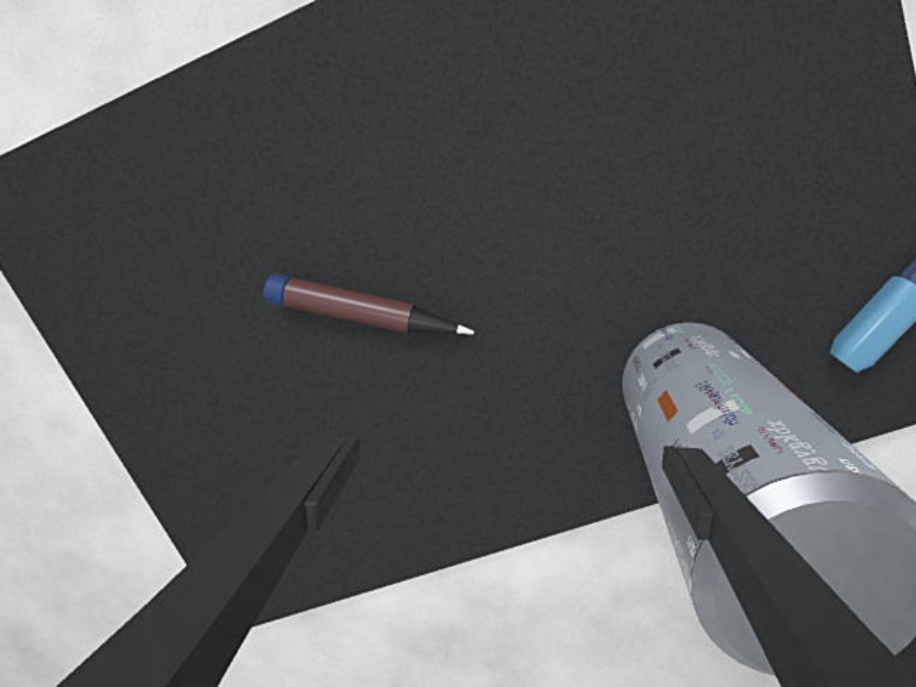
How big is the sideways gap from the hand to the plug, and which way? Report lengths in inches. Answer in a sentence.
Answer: For the fingers to line up with the plug, the hand should shift 5.8 in to the right.
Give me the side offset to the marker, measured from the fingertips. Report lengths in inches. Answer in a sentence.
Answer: To be in line with the marker, the fingertips should slide 2.6 in to the left.
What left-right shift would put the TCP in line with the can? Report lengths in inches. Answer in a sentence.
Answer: Seen from the wrist camera, the can is offset from the fingertips by 2.2 in to the right.
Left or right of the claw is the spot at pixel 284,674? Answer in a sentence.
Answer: Measured against the claw, the spot at pixel 284,674 lies left.
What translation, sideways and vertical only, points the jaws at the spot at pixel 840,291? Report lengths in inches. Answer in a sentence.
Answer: For a straight-on approach to the spot at pixel 840,291, shift the end effector 5.3 in to the right and 0.6 in up.
